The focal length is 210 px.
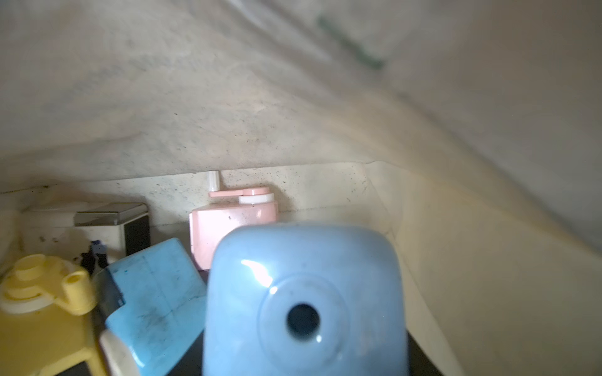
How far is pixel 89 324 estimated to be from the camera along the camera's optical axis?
0.134 m

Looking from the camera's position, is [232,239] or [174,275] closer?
[232,239]

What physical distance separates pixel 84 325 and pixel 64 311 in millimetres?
16

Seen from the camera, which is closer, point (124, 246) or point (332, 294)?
point (332, 294)

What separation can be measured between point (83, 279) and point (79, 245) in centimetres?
7.0

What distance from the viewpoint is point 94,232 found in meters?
0.174

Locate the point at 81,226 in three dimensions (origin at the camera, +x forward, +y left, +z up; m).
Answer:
(0.173, 0.180, -0.030)

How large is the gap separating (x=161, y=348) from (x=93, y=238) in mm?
105

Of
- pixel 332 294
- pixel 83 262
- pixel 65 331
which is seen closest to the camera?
pixel 332 294

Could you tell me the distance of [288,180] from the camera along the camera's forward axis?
0.737 ft

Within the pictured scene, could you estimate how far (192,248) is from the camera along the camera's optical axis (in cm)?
18.1

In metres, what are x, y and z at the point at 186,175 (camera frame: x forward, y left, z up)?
(0.212, 0.114, 0.011)

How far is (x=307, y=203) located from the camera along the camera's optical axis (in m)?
0.229

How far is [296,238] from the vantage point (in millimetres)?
55

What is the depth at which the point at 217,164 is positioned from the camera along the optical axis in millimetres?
203

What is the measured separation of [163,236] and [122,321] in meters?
0.086

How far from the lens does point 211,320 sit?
53mm

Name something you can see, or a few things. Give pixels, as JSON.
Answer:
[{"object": "pale blue pencil sharpener", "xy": [304, 293]}]
